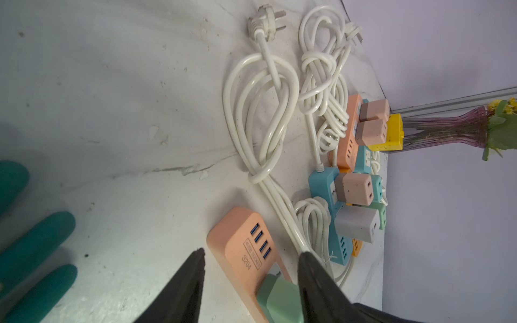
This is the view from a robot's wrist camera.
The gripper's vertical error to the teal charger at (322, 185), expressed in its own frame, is 7.6 cm down.
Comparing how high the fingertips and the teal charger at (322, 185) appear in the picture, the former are lower.
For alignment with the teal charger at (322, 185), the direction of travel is right.
